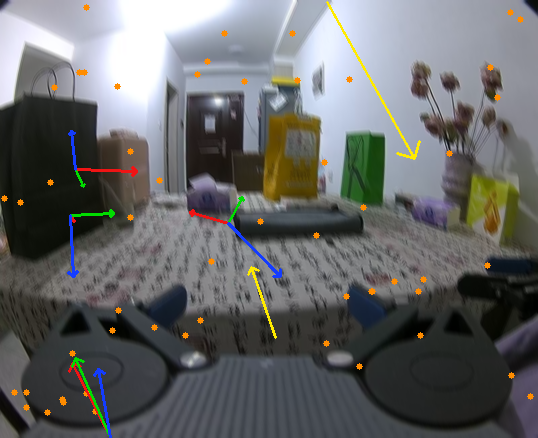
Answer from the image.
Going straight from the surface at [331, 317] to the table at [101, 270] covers 35.2 cm.
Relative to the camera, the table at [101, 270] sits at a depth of 33.8 cm.
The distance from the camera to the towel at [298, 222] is 53.7 cm.
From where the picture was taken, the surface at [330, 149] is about 228.6 cm away.
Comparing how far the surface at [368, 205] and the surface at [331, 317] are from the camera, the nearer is the surface at [331, 317].
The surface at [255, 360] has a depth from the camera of 6.0 cm.
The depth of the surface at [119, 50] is 218.8 cm.
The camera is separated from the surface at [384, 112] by 131.1 cm.
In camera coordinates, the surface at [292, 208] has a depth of 75.3 cm.
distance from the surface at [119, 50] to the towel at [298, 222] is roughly 336.5 cm
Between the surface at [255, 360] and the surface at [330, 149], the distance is 242.6 cm.
